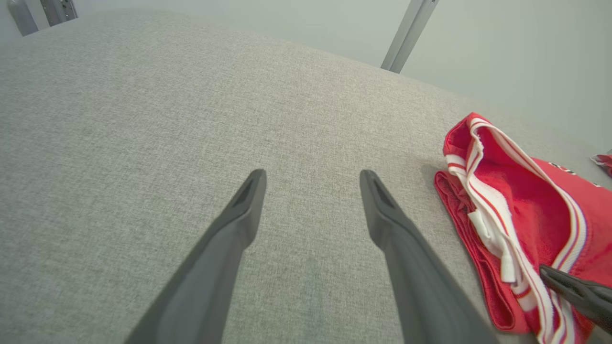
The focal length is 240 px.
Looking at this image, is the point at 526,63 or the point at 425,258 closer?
the point at 425,258

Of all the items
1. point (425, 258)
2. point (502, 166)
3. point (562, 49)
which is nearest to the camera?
point (425, 258)

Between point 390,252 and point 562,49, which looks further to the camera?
point 562,49

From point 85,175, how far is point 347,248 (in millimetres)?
171

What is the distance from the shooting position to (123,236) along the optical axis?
125 millimetres

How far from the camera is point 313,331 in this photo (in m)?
0.120

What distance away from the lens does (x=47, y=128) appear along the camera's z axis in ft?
0.502

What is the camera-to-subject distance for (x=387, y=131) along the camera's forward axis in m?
0.242

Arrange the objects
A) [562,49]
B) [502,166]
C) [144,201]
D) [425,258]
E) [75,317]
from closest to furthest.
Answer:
[425,258] → [75,317] → [144,201] → [502,166] → [562,49]

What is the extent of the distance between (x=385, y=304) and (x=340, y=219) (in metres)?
0.057

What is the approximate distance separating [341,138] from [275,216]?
3.93 inches

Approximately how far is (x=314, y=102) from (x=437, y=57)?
0.616m

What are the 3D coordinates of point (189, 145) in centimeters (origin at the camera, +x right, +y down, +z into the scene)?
(-8.5, -1.5, 17.2)

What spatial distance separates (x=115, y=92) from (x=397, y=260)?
0.782 ft

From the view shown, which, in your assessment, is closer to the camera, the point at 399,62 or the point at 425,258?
the point at 425,258

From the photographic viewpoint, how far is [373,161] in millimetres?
206

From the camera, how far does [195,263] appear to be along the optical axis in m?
0.064

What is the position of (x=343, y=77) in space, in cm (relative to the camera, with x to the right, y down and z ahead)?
(4.9, -11.5, 30.4)

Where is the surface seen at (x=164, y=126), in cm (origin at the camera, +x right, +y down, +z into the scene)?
(-10.8, -3.0, 17.8)

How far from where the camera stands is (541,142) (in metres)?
0.332

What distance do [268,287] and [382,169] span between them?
13.1cm

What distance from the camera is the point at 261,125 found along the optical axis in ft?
0.664

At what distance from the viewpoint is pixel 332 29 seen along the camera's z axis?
0.627m
